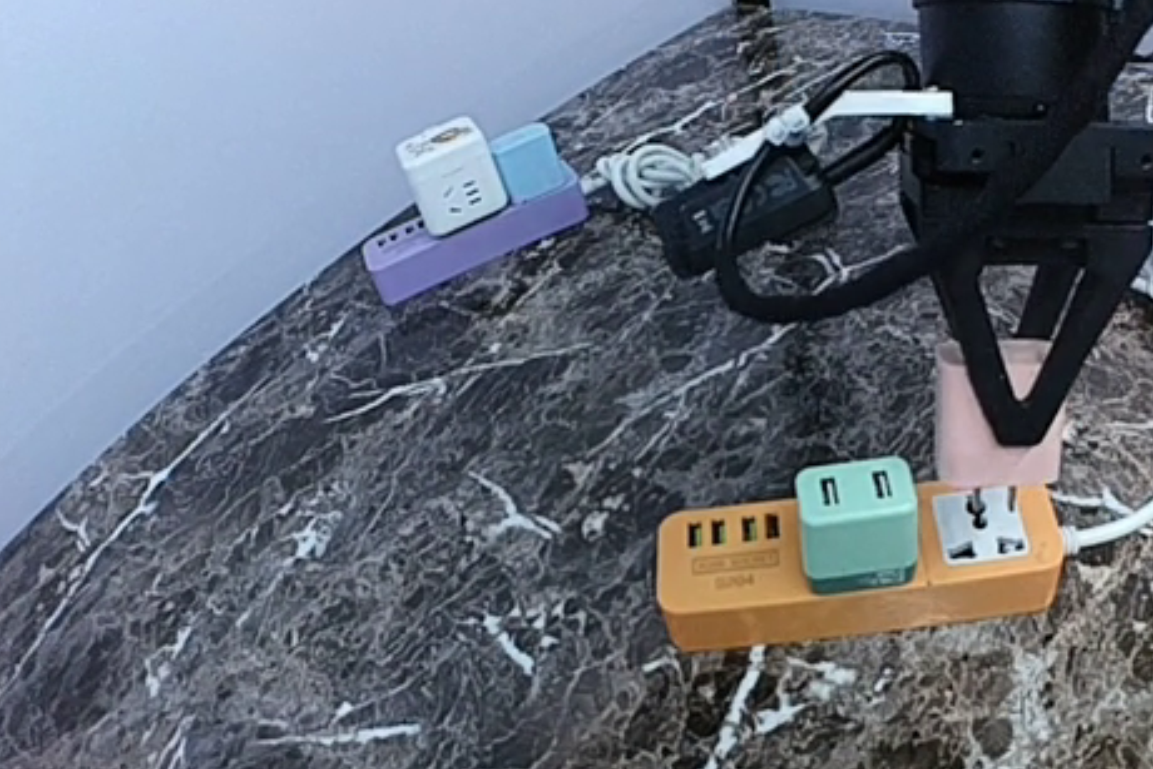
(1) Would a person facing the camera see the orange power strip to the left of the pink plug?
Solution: no
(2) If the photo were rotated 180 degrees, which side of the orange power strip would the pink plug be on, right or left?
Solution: left
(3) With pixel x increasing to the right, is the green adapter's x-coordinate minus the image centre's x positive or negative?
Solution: positive
